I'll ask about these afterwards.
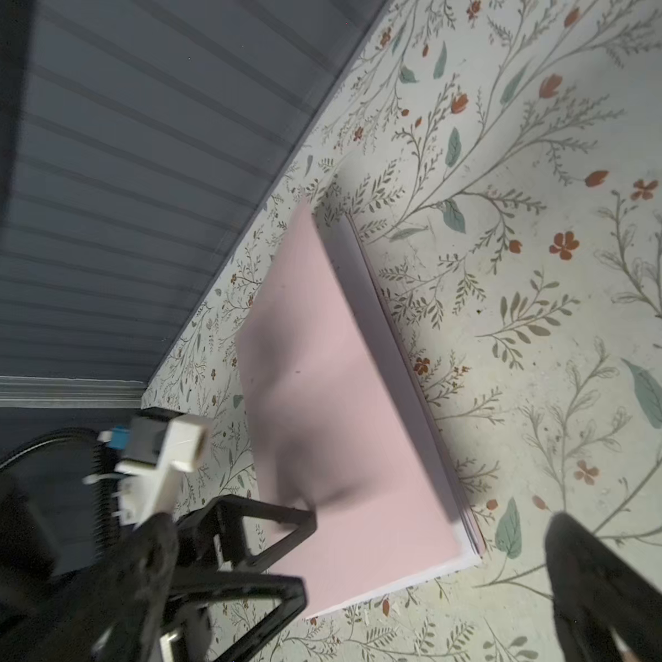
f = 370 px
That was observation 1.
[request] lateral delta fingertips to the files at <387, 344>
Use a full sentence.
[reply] Taken left-right from the claw, the files at <387, 344> are located 1.0 inches to the right.
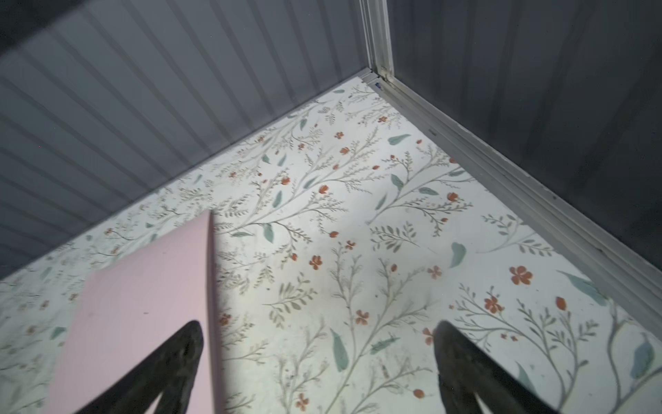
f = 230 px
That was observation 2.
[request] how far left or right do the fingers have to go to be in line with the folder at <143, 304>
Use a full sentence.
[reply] Measured sideways from the fingers, the position of the folder at <143, 304> is 10.0 inches to the left.
